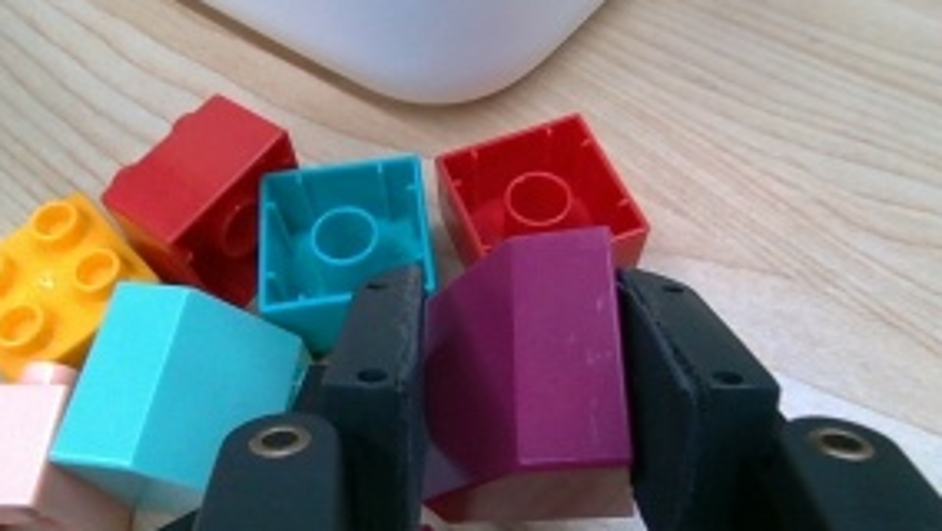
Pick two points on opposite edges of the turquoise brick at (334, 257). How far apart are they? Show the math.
Actual size ≈ 3.2 cm
Edges: (261, 267), (429, 245)
Size in pixels = √((429 − 261)² + (267 − 245)²) = 169 px
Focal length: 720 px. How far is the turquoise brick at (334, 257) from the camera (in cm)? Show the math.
Depth = focal length × actual size ÷ size in pixels = 720 × 3.2 ÷ 169 = 13.6 cm
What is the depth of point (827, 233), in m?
0.159
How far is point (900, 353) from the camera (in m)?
0.144
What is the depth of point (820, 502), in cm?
6.1
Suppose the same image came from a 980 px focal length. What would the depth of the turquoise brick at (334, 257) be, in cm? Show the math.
Depth = focal length × actual size ÷ size in pixels = 980 × 3.2 ÷ 169 = 18.6 cm
